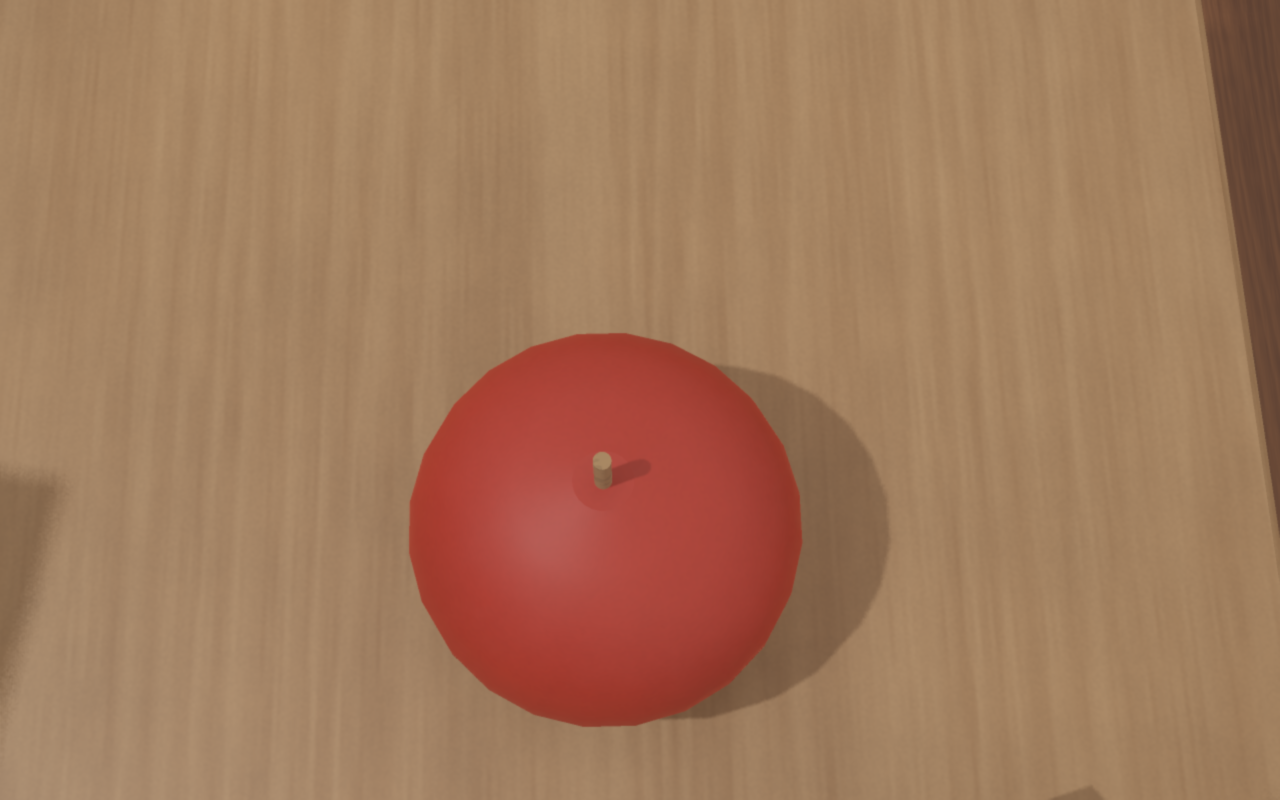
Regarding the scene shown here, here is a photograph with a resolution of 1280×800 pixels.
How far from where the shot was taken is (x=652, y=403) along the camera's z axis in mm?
245

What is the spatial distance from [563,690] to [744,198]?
4.28 inches

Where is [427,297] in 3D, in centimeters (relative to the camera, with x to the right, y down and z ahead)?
(-3.8, -1.9, 30.8)

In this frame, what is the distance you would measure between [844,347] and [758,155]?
4.1cm

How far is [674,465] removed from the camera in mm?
241

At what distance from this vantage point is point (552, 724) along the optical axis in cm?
28.4

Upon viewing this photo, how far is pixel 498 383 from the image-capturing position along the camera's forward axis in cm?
25.3

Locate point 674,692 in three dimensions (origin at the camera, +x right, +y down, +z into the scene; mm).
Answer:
(5, 43, 248)

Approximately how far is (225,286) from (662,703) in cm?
11.7

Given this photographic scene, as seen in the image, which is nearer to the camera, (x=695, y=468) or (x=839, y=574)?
(x=695, y=468)

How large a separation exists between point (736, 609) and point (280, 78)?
14.4cm

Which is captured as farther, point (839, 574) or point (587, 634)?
point (839, 574)

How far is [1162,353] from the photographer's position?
1.001 ft

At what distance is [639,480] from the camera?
0.24 m

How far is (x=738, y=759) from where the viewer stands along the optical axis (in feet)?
0.93

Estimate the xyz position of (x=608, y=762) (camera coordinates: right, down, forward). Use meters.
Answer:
(-0.005, 0.060, 0.282)

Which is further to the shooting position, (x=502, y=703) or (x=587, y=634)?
(x=502, y=703)

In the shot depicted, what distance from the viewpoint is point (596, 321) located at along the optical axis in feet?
1.00

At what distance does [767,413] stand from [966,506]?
0.04 metres

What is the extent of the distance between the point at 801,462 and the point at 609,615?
0.07m

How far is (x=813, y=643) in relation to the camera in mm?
289
